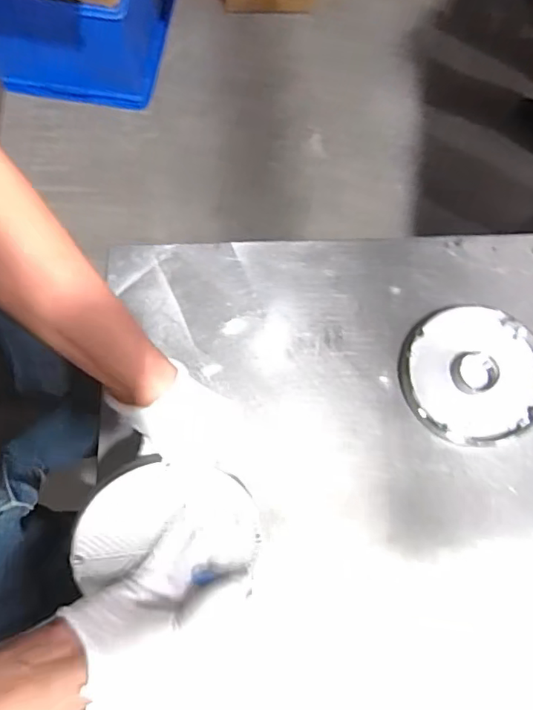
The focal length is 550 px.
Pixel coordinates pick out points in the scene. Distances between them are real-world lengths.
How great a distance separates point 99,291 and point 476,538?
40.5cm

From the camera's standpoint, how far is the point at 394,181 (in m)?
1.589

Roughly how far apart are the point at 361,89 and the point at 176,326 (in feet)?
4.552

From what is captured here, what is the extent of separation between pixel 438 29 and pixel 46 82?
3.875 ft

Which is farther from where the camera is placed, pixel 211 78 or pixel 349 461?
pixel 211 78

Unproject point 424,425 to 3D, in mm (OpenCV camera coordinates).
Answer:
(156, 70, 547)

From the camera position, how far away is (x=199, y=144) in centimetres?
155.7

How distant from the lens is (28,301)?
328 mm

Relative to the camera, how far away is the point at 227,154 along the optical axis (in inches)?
62.11

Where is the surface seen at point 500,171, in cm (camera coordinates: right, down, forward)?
(63.5, -49.7, 153.1)

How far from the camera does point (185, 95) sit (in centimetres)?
154.2

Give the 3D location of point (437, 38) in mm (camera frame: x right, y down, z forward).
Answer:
(525, -971, 1745)

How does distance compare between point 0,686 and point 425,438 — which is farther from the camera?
point 425,438

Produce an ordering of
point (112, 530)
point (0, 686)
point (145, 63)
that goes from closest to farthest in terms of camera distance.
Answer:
1. point (0, 686)
2. point (112, 530)
3. point (145, 63)

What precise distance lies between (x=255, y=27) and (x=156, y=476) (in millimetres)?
1670

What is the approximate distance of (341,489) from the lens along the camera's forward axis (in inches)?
20.75

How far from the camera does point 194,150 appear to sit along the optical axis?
1.550 meters

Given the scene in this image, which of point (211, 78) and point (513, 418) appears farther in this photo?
point (211, 78)

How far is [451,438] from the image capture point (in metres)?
0.543

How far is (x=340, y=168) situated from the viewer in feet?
5.257

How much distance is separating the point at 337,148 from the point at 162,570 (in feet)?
4.783

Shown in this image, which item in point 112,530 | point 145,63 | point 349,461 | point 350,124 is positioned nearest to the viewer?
point 112,530

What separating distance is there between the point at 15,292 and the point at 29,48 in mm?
1453
